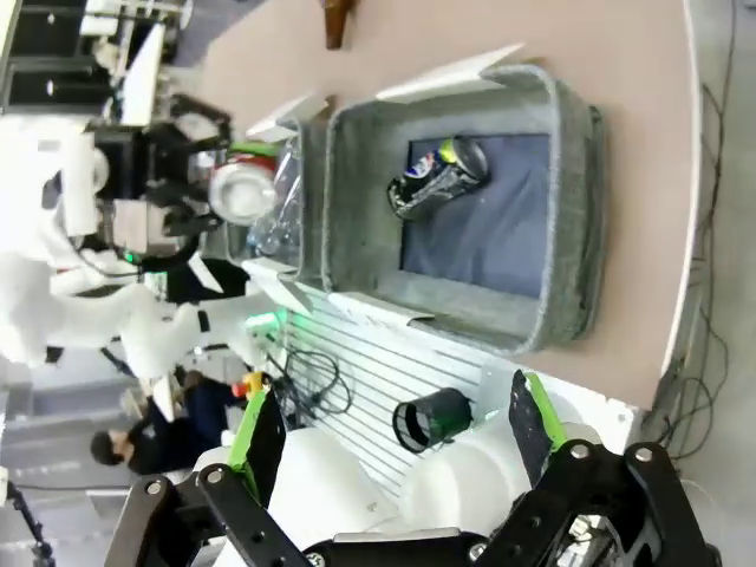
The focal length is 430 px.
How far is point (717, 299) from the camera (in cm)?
82.6
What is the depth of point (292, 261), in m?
0.713
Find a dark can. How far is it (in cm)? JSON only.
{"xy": [447, 174], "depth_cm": 42.5}
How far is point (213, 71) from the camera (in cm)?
102.7
